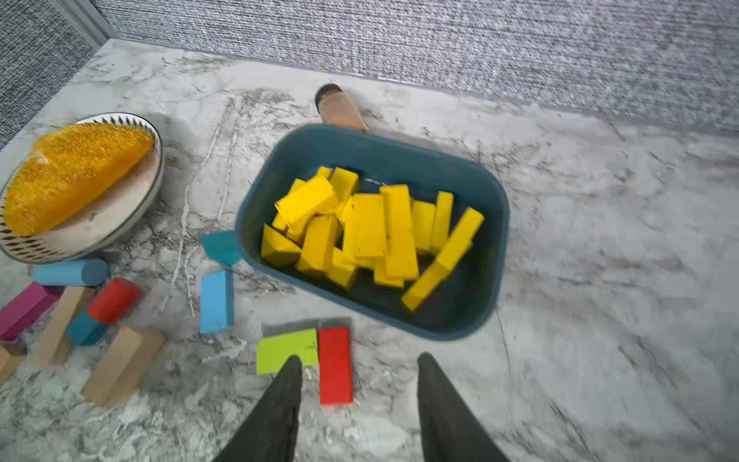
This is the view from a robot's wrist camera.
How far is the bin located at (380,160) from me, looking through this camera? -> 29.4 cm from the camera.
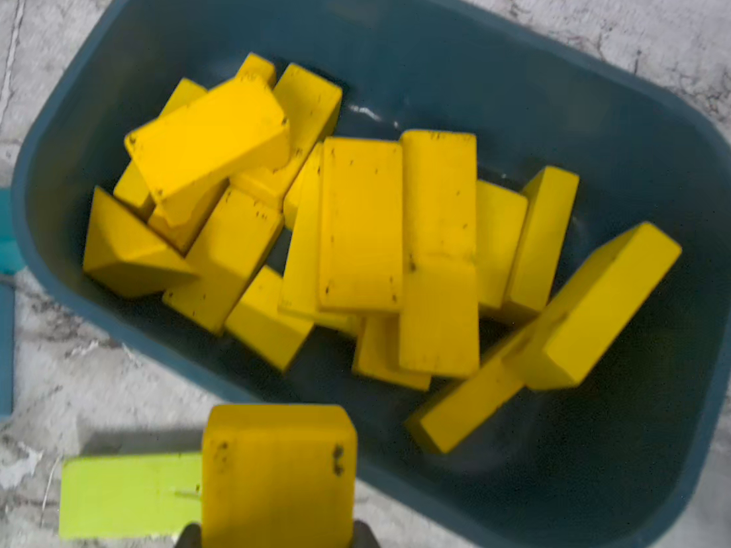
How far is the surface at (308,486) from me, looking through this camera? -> 7.7 cm from the camera.
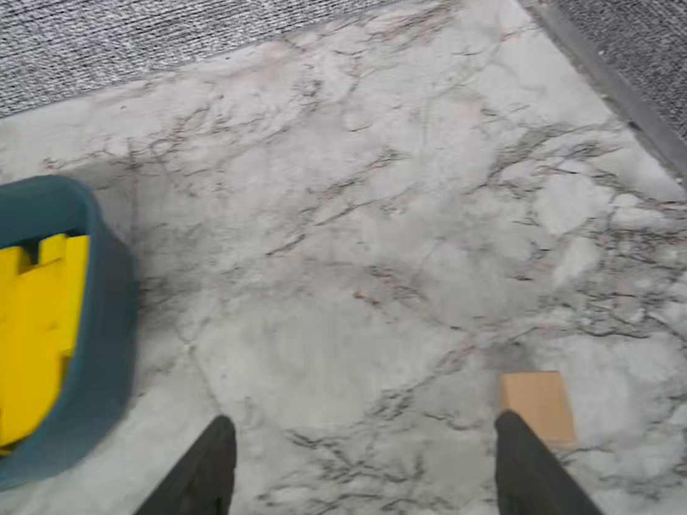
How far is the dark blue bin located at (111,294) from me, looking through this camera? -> 25.8 cm from the camera.
